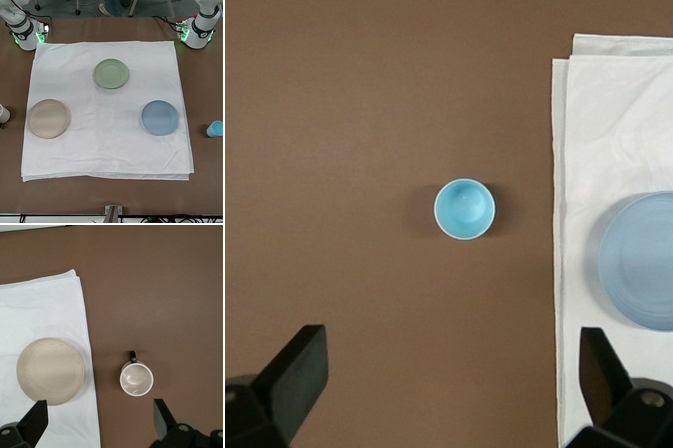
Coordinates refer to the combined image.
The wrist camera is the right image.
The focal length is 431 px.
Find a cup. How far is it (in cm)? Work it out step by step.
Position in the image: (465, 208)
Opposite edges: (464, 178), (464, 240)
Apparent size = 240 − 178 = 62 px
Physical size ≈ 8.2 cm
Depth = focal length × physical size ÷ apparent size = 431 × 8.2 ÷ 62 = 57.0 cm
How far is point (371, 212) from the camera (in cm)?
62.5
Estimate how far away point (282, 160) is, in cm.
62.5
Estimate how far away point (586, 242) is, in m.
0.62
